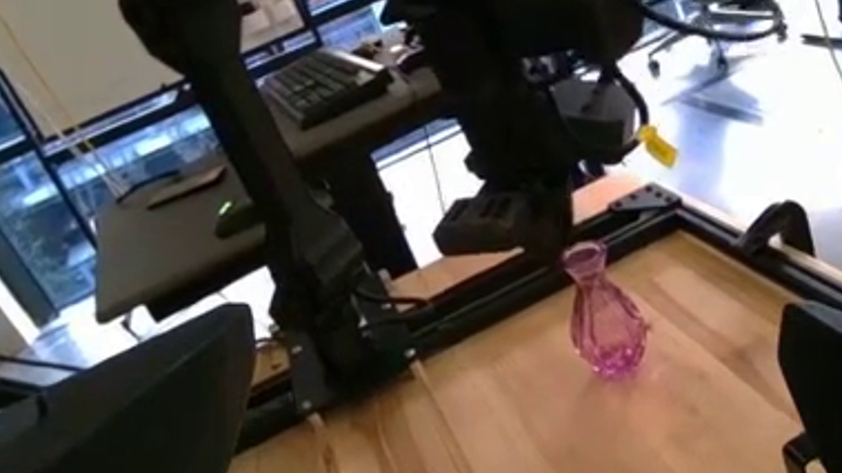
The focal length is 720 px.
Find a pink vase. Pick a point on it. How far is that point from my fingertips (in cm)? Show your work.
Where the fingertips would meet: pixel (528, 328), depth ≈ 10.9 cm
Pink vase: pixel (609, 327), depth ≈ 57.7 cm
Forward = object depth - fingertip depth = 57.7 - 10.9 = 46.8 cm
Right of the fingertips ≈ 11.0 cm
Down from the fingertips ≈ 7.9 cm
Straight-line distance = √(forward² + right² + down²) = √(46.8² + 11.0² + 7.9²) = 48.7 cm
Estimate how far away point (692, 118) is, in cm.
310.9
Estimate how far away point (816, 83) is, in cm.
296.6
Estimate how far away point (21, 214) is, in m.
3.356
